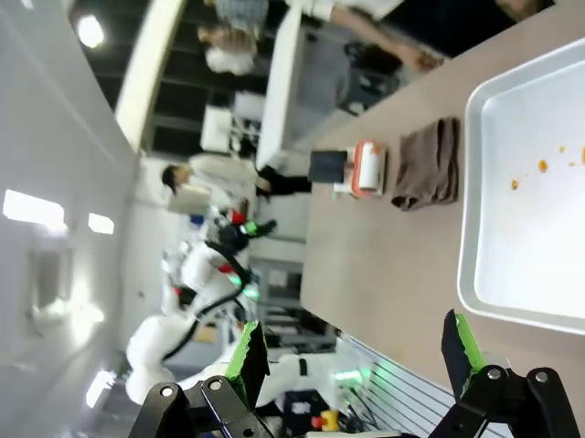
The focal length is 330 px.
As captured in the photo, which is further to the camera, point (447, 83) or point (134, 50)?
point (134, 50)

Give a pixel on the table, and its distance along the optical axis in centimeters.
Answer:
[384,265], 69.3 centimeters

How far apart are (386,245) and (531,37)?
0.506m

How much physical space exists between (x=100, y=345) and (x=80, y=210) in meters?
2.110

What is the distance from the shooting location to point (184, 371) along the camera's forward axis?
523.7cm

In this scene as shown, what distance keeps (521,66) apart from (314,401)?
2.240 metres

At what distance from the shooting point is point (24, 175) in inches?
75.73

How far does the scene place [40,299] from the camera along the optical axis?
7.585ft

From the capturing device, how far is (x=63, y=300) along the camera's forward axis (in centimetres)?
283.4

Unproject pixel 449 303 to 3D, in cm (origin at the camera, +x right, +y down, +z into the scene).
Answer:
(26.3, 12.1, 49.0)

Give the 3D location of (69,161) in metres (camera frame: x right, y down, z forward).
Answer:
(-2.146, -0.659, 2.752)

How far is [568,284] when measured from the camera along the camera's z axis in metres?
0.289

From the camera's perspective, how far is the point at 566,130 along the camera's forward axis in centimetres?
30.3

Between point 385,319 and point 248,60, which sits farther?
point 248,60

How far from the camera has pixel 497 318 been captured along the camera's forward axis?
0.365 m

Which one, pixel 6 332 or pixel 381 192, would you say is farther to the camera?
pixel 6 332

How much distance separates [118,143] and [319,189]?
4.334 metres

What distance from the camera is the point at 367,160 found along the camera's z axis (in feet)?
2.355
